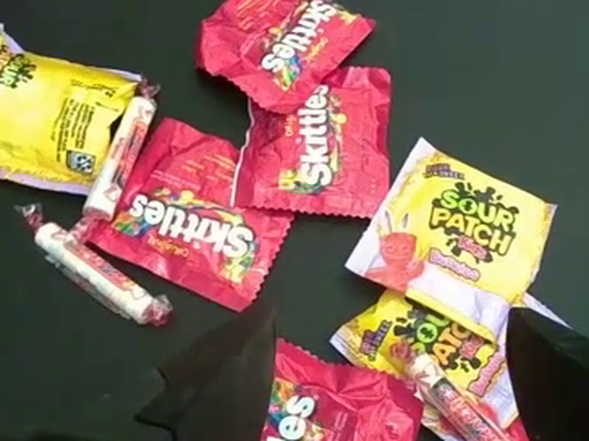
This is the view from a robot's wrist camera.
[request] Quick one: depth of the red packet @ x=282, y=33, in millimeters? Leave out the unit.
[reply] 269
[request] How much jaw opening does the yellow Sour Patch packet @ x=450, y=246 require, in millimeters? Leave out the unit.
[reply] 74
